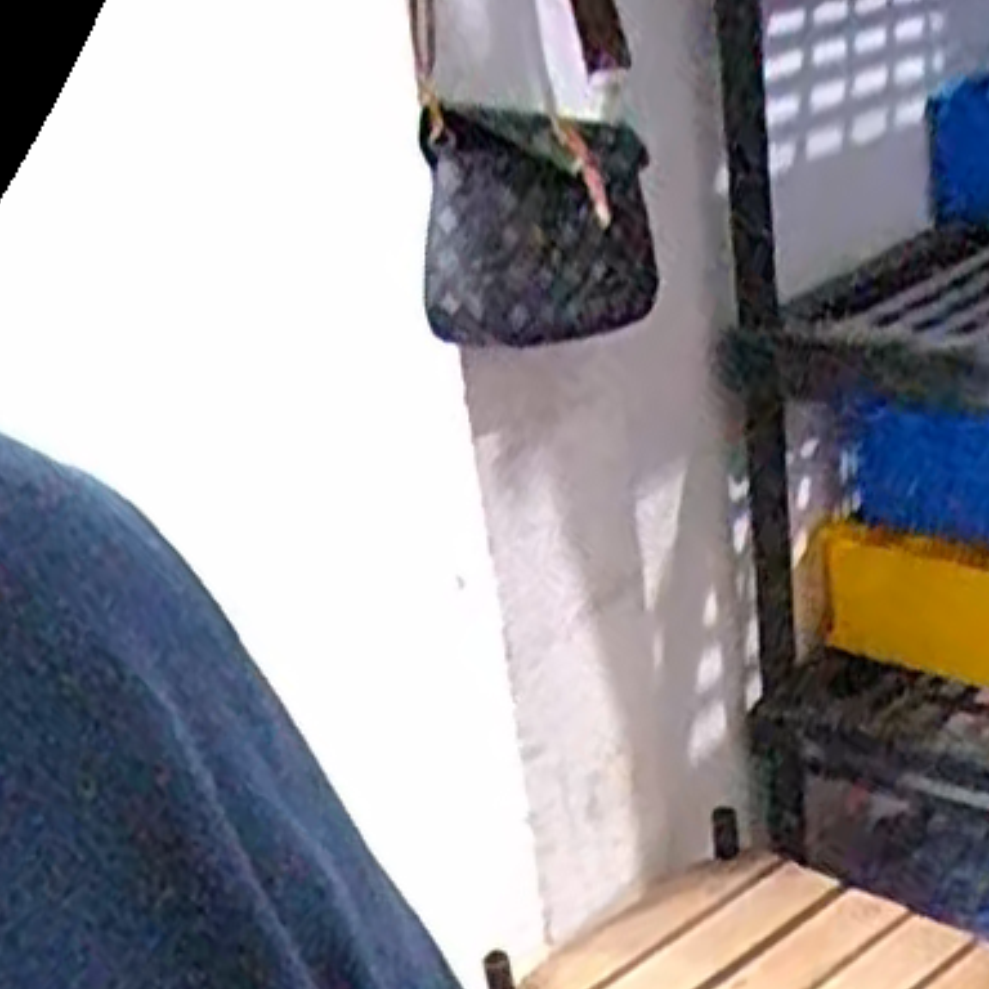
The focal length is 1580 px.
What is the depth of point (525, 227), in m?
1.135
